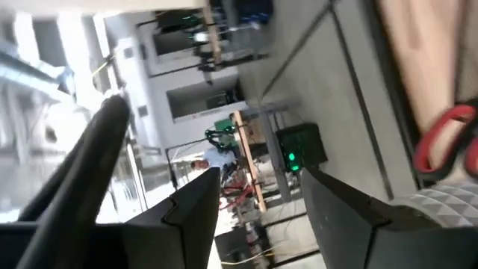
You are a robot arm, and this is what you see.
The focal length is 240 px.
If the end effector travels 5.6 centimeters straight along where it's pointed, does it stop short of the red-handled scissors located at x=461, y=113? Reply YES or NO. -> YES
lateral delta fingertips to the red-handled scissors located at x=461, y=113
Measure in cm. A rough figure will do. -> right: 17
